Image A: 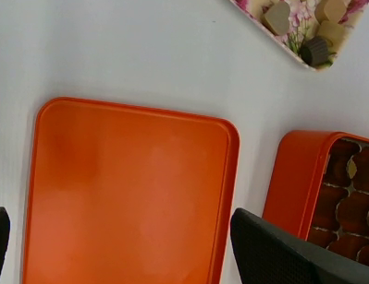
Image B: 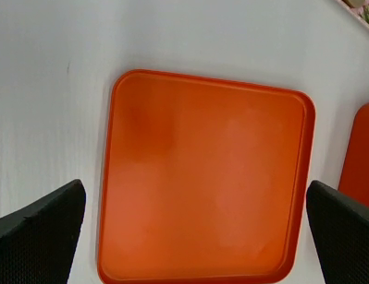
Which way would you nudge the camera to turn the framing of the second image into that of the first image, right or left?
Right.
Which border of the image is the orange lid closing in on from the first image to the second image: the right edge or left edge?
Right edge.
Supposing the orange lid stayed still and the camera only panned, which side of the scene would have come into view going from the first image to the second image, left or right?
Left.
